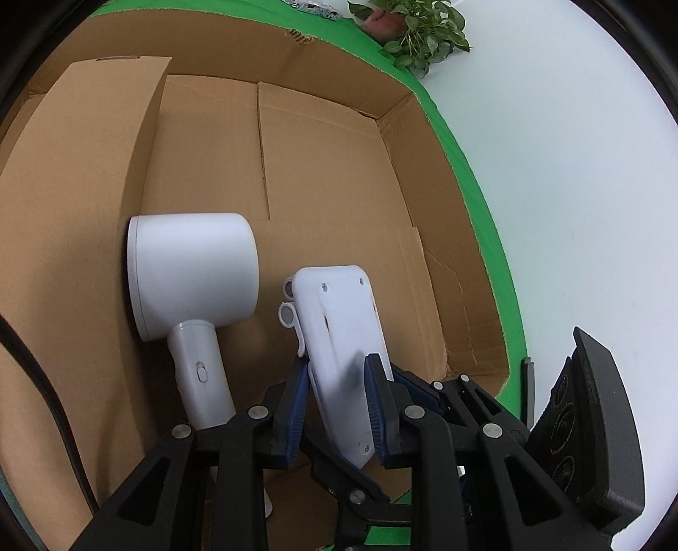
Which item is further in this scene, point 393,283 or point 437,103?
point 437,103

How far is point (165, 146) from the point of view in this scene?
5.15 inches

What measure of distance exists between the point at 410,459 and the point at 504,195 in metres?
0.698

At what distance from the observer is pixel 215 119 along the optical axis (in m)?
0.158

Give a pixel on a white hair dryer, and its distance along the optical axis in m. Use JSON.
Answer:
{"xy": [191, 276], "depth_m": 0.090}

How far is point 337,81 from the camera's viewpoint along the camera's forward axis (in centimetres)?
21.6

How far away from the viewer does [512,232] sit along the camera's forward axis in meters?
0.547

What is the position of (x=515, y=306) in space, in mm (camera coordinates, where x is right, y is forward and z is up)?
(425, 528, -28)

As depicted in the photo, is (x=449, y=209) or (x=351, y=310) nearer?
(x=351, y=310)

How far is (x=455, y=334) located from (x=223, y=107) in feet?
1.028

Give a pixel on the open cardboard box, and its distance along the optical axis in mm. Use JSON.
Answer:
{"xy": [339, 170], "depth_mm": 226}

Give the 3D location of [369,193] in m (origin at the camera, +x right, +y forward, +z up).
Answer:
(0.029, 0.244, 0.101)

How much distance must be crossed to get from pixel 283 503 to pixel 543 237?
2.290 feet

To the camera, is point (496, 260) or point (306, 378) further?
point (496, 260)

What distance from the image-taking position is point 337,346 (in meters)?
0.119

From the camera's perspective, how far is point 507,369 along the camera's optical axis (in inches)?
8.22

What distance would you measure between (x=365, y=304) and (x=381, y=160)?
0.212 metres

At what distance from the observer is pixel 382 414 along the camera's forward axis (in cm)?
8.0

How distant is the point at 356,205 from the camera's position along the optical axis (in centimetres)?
22.8
